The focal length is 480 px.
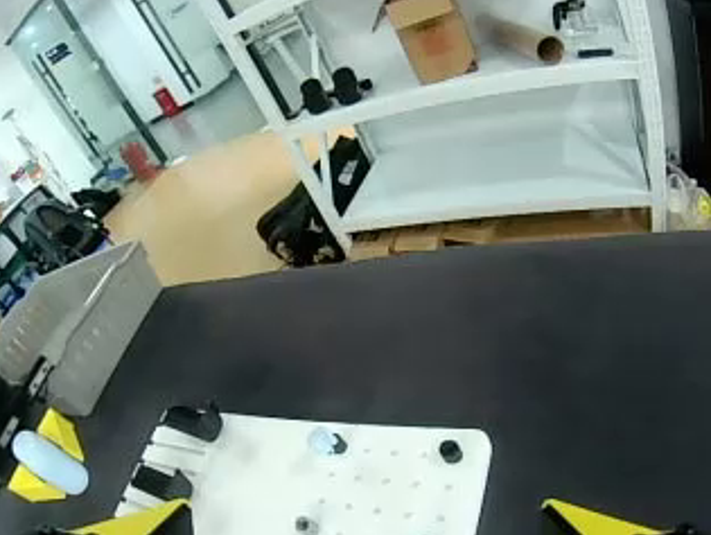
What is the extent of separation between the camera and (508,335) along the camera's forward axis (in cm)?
32.7

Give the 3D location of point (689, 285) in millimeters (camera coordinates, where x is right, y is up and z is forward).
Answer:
(243, -4, 288)

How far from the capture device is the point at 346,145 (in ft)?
6.980

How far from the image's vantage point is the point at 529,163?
1608mm

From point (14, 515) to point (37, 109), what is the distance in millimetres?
4662

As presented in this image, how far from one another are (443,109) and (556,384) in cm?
175.5

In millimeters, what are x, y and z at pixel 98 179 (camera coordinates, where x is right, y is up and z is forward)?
(-2604, 982, 4326)

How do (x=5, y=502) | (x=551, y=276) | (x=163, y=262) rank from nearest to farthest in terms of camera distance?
(x=551, y=276)
(x=5, y=502)
(x=163, y=262)

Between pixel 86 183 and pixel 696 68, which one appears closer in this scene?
pixel 696 68

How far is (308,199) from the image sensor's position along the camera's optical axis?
196.1 cm

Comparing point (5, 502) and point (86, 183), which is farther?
point (86, 183)

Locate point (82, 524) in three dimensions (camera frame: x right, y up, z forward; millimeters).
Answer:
(-264, -229, 348)

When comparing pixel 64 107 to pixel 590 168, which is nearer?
pixel 590 168

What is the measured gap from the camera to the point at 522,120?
5.779 feet

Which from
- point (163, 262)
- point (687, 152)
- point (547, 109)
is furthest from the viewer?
point (163, 262)

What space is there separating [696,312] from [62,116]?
5.012 m

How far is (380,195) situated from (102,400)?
1.480m

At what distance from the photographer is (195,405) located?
1.337 ft

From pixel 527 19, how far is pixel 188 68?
319.2cm

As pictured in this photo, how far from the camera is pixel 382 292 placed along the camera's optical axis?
0.418 m

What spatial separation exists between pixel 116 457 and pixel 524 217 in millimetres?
1528

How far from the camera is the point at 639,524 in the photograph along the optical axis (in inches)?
7.48

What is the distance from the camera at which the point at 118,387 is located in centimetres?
48.9
